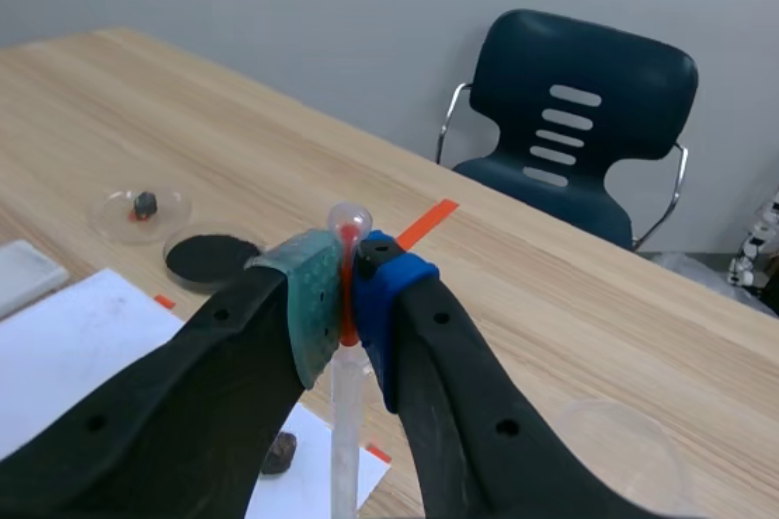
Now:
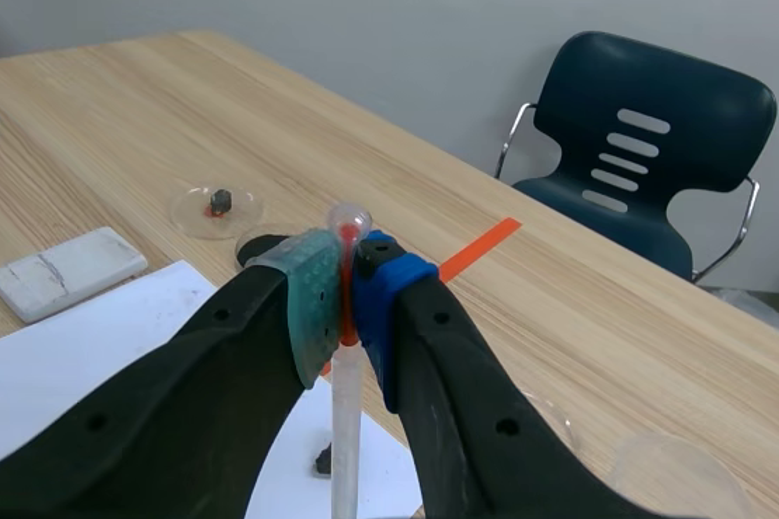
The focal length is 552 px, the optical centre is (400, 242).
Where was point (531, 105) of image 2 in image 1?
[466, 86]
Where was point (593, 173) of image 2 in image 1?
[531, 150]
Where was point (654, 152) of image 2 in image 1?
[588, 125]
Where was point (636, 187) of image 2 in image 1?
[574, 160]
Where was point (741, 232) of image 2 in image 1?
[674, 197]
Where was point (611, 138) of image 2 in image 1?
[546, 114]
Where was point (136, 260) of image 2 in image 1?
[55, 272]
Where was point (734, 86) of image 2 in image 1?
[658, 56]
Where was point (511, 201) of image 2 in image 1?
[453, 184]
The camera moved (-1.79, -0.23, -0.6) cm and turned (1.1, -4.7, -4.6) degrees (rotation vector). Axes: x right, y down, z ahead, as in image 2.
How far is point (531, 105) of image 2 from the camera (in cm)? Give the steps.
Match in image 1: (466, 86)
Lens distortion: small
With the camera's turn undone = (466, 86) rotated by (-1.1, 4.7, 4.6) degrees = (524, 103)
Shift in x = 524 - 531 = -7 px, too small to triangulate
Depth by eye ~ 119.9 cm
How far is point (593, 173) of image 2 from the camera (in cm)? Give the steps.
Match in image 1: (531, 150)
Lens distortion: small
With the camera's turn undone = (531, 150) rotated by (-1.1, 4.7, 4.6) degrees = (586, 172)
Shift in x = 586 - 593 = -7 px, too small to triangulate
Depth by eye ~ 128.0 cm
